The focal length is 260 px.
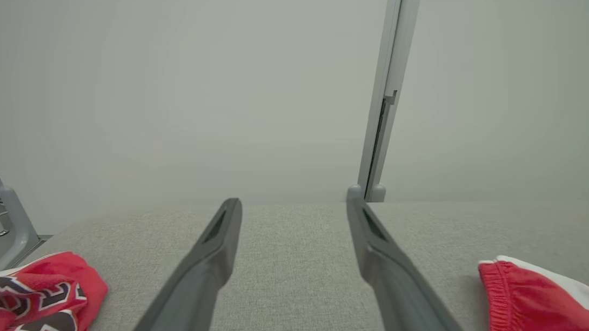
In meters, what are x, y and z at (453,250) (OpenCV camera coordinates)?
(0.198, 0.105, 0.315)

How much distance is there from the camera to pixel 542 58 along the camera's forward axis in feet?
2.108

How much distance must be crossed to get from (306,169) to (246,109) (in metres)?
0.225

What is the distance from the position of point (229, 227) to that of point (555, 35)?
35.78 inches

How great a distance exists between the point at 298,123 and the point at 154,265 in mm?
482

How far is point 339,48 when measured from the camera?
0.621 m

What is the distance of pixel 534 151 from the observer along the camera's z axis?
75.0 centimetres

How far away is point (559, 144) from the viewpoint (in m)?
0.743

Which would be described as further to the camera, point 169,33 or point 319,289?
point 169,33

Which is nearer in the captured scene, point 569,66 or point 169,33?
point 169,33

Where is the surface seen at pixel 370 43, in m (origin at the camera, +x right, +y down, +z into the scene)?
(0.175, -0.279, 0.621)

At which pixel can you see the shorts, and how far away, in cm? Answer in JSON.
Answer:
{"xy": [548, 316], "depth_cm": 18.1}

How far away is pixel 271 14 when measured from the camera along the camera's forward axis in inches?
23.05

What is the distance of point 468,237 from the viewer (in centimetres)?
34.3

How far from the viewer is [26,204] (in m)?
0.722

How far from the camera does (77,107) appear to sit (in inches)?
24.84

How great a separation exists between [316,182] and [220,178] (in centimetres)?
26.6

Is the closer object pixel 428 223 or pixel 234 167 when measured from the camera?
pixel 428 223
